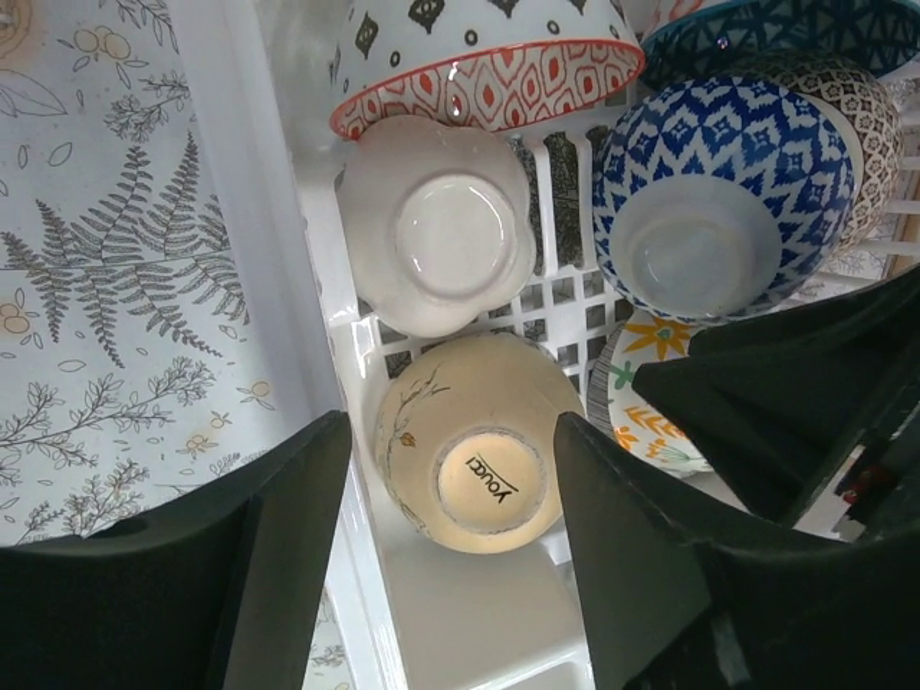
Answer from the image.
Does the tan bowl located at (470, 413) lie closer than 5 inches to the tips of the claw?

yes

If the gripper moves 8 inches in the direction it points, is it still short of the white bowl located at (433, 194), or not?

no

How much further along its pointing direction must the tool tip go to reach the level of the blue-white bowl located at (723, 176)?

4.2 inches

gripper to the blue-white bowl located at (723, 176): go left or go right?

right

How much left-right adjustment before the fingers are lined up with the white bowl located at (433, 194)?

left 0.3 inches

